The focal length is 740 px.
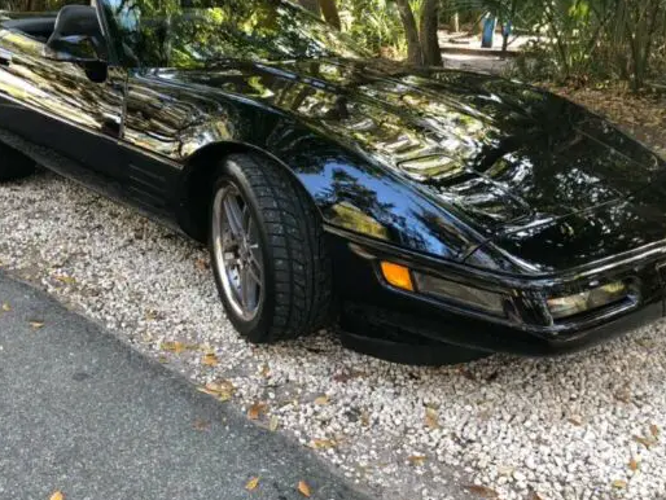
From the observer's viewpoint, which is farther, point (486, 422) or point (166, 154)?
point (166, 154)

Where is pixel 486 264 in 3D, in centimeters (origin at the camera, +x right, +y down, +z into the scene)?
(47, 4, 229)

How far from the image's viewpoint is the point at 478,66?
9.75m

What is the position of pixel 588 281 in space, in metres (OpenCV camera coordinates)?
(0.78, 0.10, 2.31)

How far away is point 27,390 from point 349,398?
117 centimetres

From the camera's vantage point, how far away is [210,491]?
2.22 m

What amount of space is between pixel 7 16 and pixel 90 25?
1720mm

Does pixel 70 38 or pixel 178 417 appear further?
pixel 70 38

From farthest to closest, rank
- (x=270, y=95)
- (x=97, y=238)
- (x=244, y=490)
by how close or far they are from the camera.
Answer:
1. (x=97, y=238)
2. (x=270, y=95)
3. (x=244, y=490)

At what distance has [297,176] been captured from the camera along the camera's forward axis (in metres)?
2.68

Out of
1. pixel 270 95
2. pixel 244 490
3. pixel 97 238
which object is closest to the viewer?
pixel 244 490

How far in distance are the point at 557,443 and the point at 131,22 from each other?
2734 millimetres

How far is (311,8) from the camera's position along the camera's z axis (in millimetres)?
8132

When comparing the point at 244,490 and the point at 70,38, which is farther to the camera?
the point at 70,38

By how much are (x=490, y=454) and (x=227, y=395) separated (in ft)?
3.08

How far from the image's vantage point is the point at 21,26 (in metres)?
4.69

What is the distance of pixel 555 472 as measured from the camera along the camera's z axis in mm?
2351

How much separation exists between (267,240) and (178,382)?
0.64 meters

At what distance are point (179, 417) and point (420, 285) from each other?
0.95m

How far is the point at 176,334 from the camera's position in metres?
3.12

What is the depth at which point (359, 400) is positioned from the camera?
2683mm

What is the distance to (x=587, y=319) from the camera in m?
2.33

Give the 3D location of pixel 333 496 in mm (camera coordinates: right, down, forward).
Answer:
(1, 733, 2230)
